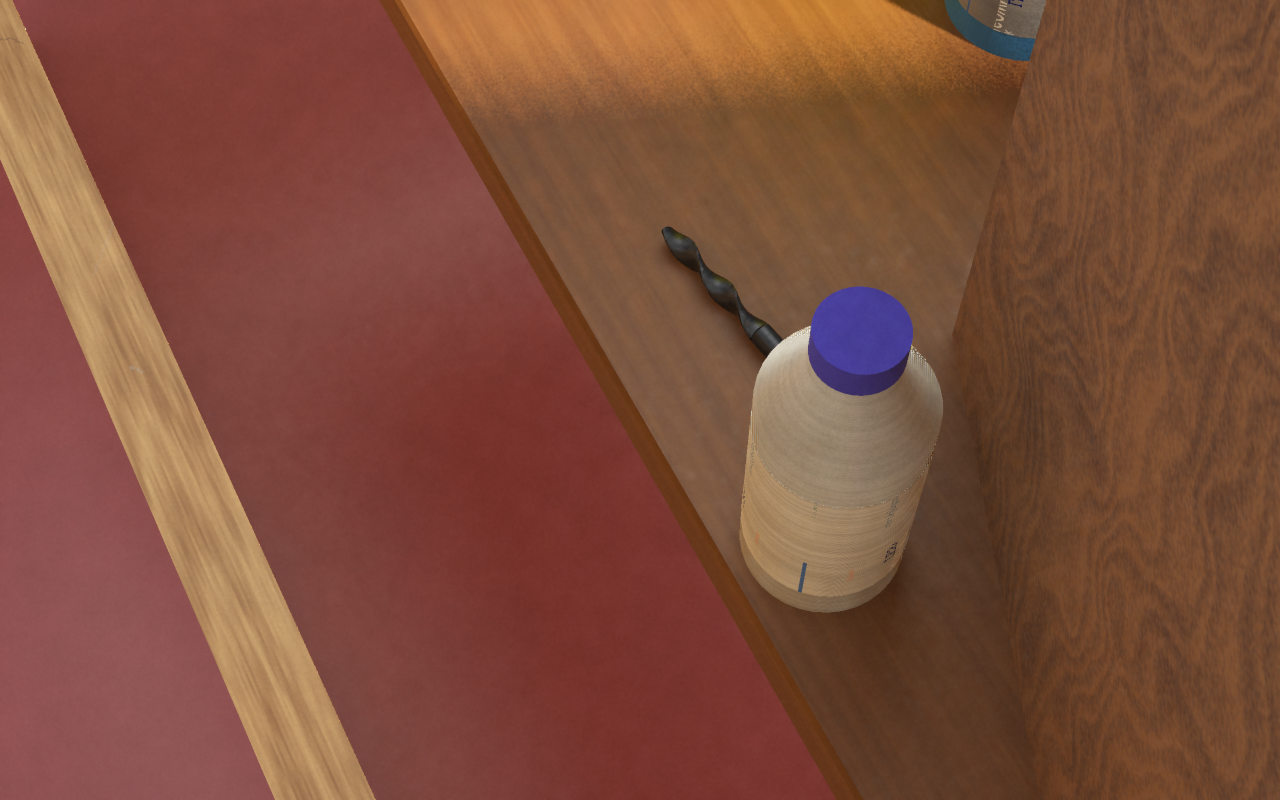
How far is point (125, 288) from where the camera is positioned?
0.485 m

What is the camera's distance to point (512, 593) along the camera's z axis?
1654mm

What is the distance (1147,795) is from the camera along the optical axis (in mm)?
514

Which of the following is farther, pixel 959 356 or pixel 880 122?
pixel 880 122

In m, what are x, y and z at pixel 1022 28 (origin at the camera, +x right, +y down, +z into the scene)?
(0.156, -0.151, 0.769)

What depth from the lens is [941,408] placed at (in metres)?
0.593

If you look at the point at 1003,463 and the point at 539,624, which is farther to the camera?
the point at 539,624

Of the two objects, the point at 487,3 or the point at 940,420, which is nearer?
the point at 940,420

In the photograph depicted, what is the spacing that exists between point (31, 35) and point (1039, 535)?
5.221 ft

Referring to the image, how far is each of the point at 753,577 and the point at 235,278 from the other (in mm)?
1221

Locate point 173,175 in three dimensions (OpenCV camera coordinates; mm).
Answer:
(-461, -222, 1864)

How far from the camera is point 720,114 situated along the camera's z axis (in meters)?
0.775

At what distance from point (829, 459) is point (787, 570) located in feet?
0.273

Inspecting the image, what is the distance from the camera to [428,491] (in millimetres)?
1701

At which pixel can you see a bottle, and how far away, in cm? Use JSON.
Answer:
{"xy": [838, 453], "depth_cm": 57.5}

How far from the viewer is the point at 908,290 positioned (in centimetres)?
73.5

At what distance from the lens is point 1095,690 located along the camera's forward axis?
1.832 ft

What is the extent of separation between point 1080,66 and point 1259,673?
185mm
